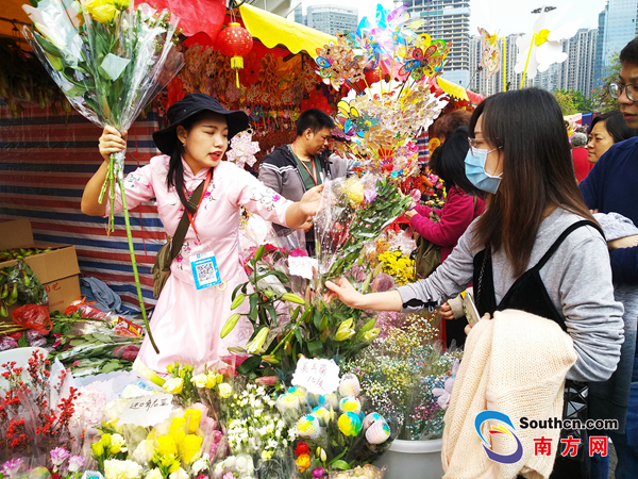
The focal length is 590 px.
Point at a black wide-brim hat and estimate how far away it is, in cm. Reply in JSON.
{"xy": [191, 110], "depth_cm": 182.3}
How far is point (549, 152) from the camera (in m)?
1.313
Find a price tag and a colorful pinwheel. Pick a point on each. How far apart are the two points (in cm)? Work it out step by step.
Price tag: at (147, 410), depth ≈ 138.9 cm
Colorful pinwheel: at (424, 60), depth ≈ 214.7 cm
Offset in the image plane ≈ 131.4 cm
Depth offset = 214.7 − 138.9 = 75.8 cm
Total distance = √(offset in the image plane² + depth offset²) = √(131.4² + 75.8²) = 151.7 cm
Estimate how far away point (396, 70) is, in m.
2.198
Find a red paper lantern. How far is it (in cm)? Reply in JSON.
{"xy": [235, 45], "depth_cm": 293.0}
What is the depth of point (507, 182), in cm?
134.4
